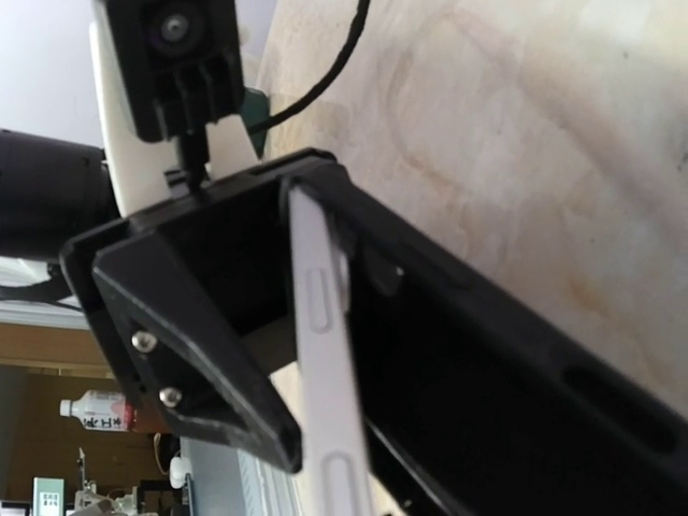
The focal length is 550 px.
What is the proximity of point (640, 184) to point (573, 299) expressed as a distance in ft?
0.122

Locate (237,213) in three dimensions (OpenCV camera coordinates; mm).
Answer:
(-31, -14, 165)

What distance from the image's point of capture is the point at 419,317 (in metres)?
0.104

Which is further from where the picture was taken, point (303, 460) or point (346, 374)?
point (303, 460)

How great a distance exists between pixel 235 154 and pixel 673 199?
146 millimetres

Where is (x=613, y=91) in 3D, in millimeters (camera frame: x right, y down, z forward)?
(76, -46, 138)

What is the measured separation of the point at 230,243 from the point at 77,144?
112mm

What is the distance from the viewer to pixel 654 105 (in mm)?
125

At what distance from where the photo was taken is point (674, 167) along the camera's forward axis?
0.388 ft

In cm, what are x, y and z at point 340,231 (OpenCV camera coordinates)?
(0.0, -0.6, 12.9)

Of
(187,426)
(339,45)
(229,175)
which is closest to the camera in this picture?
(187,426)

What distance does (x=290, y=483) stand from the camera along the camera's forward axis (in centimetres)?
36.4

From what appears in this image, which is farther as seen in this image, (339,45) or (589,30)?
(339,45)

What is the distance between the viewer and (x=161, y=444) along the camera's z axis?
3.210 metres

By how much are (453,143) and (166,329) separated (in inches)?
5.46

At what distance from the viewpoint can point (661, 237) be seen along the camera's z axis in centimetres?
12.1

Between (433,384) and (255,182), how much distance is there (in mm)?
95

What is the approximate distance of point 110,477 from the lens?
13.048 feet

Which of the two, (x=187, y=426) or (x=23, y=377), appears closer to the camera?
(x=187, y=426)

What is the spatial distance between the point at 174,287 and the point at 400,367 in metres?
0.061

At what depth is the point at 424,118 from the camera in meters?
0.241

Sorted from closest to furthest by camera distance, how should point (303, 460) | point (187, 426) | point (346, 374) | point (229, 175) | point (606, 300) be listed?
point (346, 374) < point (303, 460) < point (606, 300) < point (187, 426) < point (229, 175)

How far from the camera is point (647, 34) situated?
0.127 m
